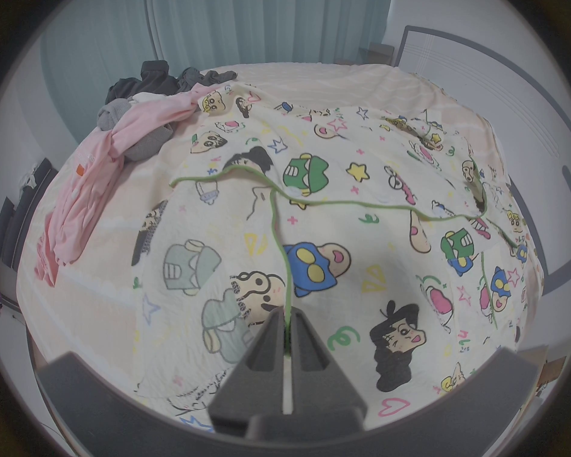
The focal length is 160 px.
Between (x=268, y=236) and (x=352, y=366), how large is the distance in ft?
0.359

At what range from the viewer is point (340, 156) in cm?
14.8

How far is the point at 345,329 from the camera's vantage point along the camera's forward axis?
0.088 meters

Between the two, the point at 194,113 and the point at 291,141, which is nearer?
the point at 291,141

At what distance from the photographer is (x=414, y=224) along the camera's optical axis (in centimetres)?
12.0

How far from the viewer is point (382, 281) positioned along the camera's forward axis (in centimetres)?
10.1

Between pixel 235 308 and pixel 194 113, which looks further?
pixel 194 113

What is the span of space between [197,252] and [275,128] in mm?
164

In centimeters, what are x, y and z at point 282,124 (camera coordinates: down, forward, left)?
(-13.0, 17.3, 0.4)

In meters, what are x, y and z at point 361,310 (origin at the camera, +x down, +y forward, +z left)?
(0.057, 0.093, -0.052)

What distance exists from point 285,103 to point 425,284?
293 millimetres

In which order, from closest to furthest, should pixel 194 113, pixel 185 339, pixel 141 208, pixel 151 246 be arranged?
pixel 185 339
pixel 151 246
pixel 141 208
pixel 194 113

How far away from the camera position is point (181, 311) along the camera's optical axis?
91 mm

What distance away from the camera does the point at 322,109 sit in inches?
9.58

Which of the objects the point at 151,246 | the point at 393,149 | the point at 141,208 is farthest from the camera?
the point at 393,149

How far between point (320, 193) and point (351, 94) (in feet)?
1.271

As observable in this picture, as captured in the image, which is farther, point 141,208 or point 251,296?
point 141,208

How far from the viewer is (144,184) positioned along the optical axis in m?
0.152

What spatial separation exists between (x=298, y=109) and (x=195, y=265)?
0.871 ft

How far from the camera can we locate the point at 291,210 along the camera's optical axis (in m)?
0.128

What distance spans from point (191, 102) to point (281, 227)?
296mm

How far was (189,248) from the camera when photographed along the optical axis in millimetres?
113

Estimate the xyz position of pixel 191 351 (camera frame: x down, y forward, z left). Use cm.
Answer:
(8.3, 7.8, 6.4)
